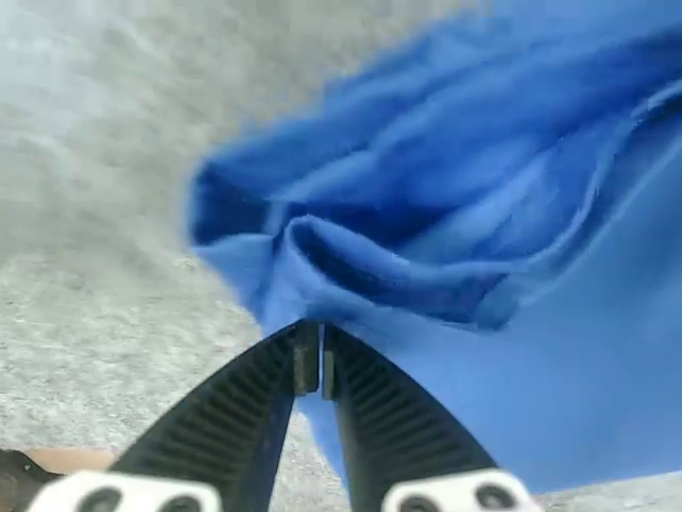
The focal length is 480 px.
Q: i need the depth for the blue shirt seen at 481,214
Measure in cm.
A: approx. 13.9cm
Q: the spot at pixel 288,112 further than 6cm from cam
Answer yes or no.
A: yes
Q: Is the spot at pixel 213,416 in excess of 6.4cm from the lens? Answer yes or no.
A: yes
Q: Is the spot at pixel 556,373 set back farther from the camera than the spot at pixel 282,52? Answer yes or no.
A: yes
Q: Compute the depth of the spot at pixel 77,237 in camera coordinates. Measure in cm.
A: approx. 16.5cm
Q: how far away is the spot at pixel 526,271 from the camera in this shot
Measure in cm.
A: approx. 14.4cm
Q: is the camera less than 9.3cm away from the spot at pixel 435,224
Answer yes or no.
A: no
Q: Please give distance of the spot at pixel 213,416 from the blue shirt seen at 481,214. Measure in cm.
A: approx. 9.0cm
